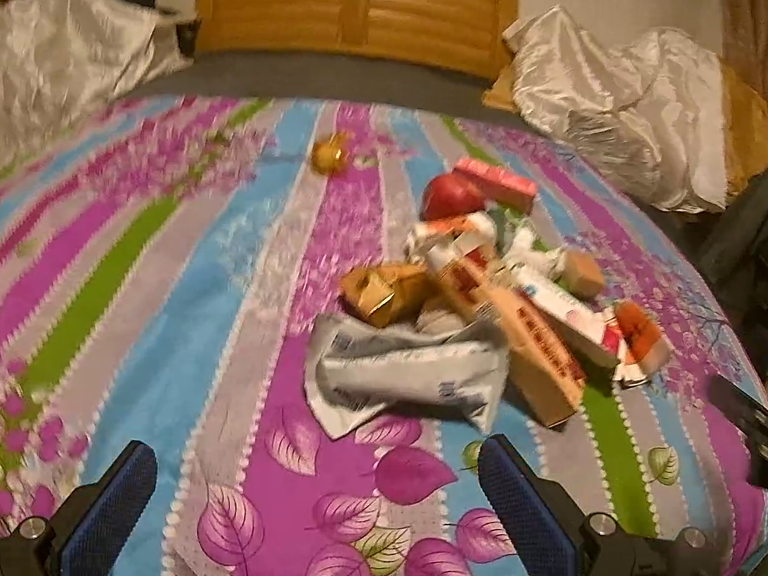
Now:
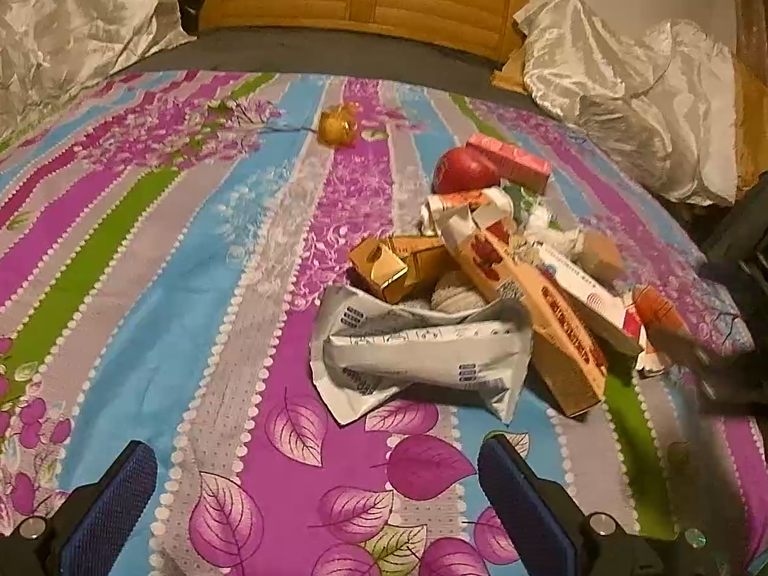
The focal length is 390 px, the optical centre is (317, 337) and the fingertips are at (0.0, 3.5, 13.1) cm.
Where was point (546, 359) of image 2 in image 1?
[523, 374]
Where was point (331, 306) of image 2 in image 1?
[323, 332]
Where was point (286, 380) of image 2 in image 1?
[283, 399]
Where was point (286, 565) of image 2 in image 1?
[284, 563]
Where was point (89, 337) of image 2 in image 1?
[101, 361]
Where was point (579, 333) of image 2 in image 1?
[556, 349]
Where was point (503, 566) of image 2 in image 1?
[484, 564]
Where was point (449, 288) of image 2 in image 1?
[433, 312]
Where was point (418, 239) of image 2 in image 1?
[404, 266]
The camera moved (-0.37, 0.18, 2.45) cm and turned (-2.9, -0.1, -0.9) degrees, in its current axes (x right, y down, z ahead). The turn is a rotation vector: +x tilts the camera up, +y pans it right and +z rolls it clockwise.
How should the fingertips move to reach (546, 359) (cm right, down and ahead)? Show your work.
Same point in image 1: (523, 374)
Lens distortion: too large to triangulate
Estimated depth ≈ 22.0 cm
Right of the camera ≈ 14.7 cm
Down from the camera ≈ 1.4 cm
From the fingertips = (right, down, depth) - fingertips = (14.7, 1.4, 22.0) - (0.0, 3.5, 13.1) = (14.7, -2.1, 8.9) cm
Between the fingers? no
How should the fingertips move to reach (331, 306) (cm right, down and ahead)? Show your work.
Same point in image 1: (323, 332)
Lens distortion: small
Corrected for the turn = (323, 332) rotated by (2.9, 0.1, 0.9) degrees = (324, 312)
Parallax in x = 324 - 331 = -7 px, too small to triangulate
Estimated depth ≈ 21.7 cm
Right of the camera = (x - centre x) * depth / focal length = (331 - 317) * 21.7 / 390 = 0.8 cm
Down from the camera = (y - centre y) * depth / focal length = (306 - 337) * 21.7 / 390 = -1.7 cm
From the fingertips = (right, down, depth) - fingertips = (0.8, -1.7, 21.7) - (0.0, 3.5, 13.1) = (0.8, -5.2, 8.6) cm
Between the fingers? no
